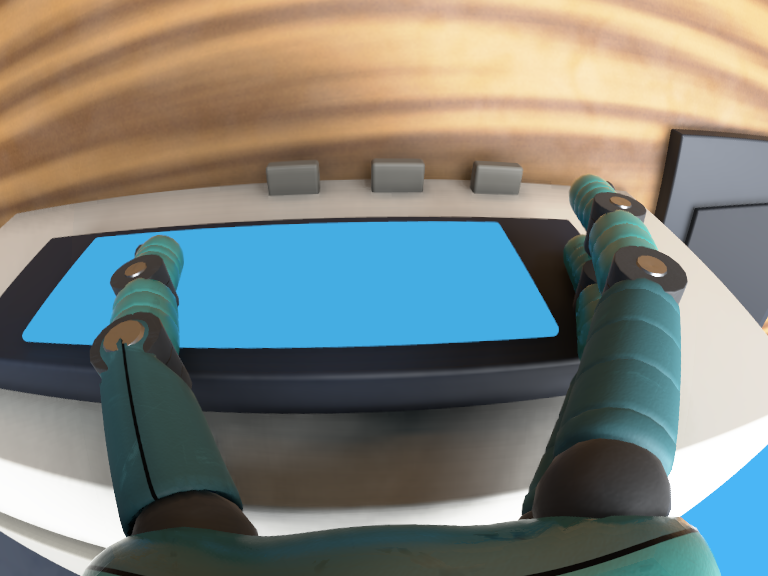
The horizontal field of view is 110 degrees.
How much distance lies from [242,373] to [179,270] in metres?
0.048

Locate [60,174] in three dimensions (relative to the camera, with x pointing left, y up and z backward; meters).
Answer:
(0.231, 0.081, -0.211)

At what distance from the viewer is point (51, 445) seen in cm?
8.8

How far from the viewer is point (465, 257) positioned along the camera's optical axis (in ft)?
0.449

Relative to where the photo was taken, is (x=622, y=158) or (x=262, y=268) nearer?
(x=262, y=268)

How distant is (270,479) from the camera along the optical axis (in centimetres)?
9.1

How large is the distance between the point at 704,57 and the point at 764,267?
0.246 meters

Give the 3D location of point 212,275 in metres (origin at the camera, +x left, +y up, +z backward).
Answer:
(0.058, 0.004, -0.126)

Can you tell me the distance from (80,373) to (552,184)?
0.276 metres

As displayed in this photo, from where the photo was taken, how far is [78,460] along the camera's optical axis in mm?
86

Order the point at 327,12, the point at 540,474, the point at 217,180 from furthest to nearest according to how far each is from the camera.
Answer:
the point at 217,180 > the point at 327,12 > the point at 540,474

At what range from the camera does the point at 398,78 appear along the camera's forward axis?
0.666ft

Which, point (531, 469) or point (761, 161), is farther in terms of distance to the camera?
point (761, 161)

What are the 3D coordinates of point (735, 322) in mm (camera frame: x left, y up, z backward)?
(-170, -17, -139)

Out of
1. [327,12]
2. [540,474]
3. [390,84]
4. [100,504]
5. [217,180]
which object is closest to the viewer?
[540,474]

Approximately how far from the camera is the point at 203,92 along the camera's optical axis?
0.196 metres

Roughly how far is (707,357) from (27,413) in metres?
0.258

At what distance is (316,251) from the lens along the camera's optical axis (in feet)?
0.452

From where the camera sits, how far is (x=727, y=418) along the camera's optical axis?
0.327ft

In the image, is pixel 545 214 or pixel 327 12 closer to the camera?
pixel 327 12

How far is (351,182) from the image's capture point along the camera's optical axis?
0.235 m

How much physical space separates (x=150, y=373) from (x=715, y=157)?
1.166 ft

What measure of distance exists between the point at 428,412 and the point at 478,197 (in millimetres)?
150
